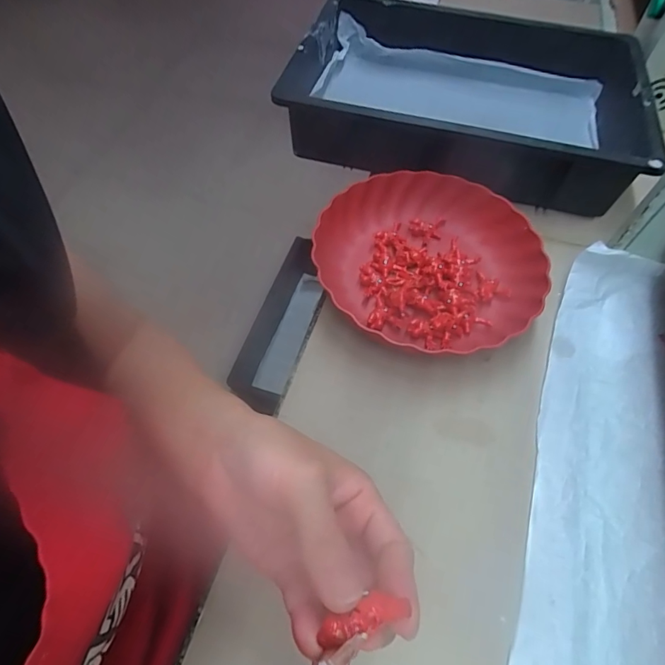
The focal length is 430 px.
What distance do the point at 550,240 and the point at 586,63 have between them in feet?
1.06

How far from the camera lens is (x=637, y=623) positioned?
31.3 centimetres

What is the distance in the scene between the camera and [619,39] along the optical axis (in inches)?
23.96

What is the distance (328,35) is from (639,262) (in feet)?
1.78

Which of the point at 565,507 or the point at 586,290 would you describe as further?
the point at 586,290

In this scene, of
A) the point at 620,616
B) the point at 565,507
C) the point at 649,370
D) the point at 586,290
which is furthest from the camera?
the point at 586,290

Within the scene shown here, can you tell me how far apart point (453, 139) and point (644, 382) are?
0.32m

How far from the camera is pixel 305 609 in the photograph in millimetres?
186

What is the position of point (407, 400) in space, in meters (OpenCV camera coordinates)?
(0.073, 0.067, 0.425)

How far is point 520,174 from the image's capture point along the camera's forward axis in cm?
51.8

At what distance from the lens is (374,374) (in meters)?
0.44

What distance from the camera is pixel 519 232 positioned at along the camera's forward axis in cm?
48.3

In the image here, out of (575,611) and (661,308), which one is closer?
(575,611)

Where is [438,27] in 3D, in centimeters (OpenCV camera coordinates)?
(15.9, -45.7, 65.0)

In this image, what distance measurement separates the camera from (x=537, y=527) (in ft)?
1.18

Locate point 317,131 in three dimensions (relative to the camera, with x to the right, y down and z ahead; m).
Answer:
(-0.019, -0.251, 0.540)

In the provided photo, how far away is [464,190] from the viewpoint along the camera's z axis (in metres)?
0.51

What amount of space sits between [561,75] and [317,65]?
380 millimetres

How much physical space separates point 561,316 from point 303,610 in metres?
0.40

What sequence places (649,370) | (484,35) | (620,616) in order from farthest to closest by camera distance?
1. (484,35)
2. (649,370)
3. (620,616)

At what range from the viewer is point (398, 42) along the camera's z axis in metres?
0.67

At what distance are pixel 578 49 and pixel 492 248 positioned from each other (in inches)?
15.04
